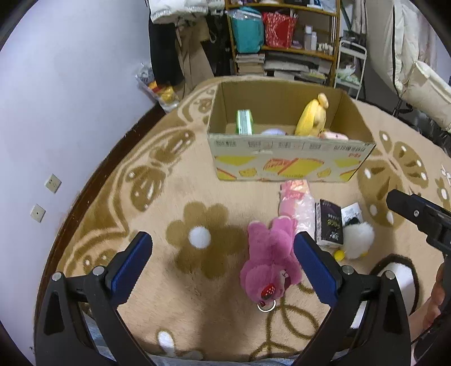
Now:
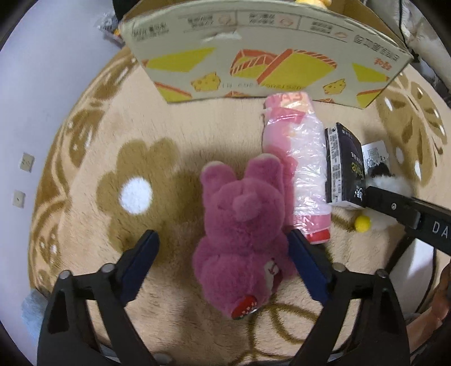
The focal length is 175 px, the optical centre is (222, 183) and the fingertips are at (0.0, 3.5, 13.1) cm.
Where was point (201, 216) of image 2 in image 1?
[243, 250]
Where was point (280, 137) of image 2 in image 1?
[289, 207]
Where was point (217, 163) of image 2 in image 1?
[257, 221]
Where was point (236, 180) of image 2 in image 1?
[267, 229]
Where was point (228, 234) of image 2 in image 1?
[262, 254]
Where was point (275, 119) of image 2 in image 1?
[287, 197]
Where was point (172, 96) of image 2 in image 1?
[224, 177]
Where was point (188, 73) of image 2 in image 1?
[239, 166]
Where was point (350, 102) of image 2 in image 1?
[335, 179]
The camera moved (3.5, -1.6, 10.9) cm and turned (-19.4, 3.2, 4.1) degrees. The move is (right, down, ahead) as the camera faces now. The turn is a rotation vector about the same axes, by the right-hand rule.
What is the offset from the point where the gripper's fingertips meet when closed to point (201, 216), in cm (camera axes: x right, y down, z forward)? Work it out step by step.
In image 1: (243, 250)
Lens distortion: too large to triangulate
Estimated depth ≈ 13.8 cm
Right of the camera = (x - centre x) × depth / focal length = (201 - 222) × 13.8 / 175 = -1.7 cm
Down from the camera = (y - centre y) × depth / focal length = (216 - 183) × 13.8 / 175 = 2.6 cm
Offset = (right, down, depth) - fingertips = (-1.7, 2.6, 13.8) - (0.0, 3.5, 13.1) = (-1.7, -0.9, 0.7) cm
Between the fingers? maybe
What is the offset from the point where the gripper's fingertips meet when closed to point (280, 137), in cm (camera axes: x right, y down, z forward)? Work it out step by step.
In image 1: (289, 207)
Lens distortion: small
Without the rotation = (289, 207) rotated by (19.4, -3.2, -4.1) degrees = (278, 143)
Disparity in y = 143 - 137 = 6 px, too small to triangulate
Estimated depth ≈ 13.2 cm
Right of the camera ≈ 4.7 cm
Down from the camera ≈ -3.8 cm
Offset = (right, down, depth) - fingertips = (4.7, -3.8, 13.2) - (0.0, 3.5, 13.1) = (4.7, -7.3, 0.1) cm
Between the fingers? no
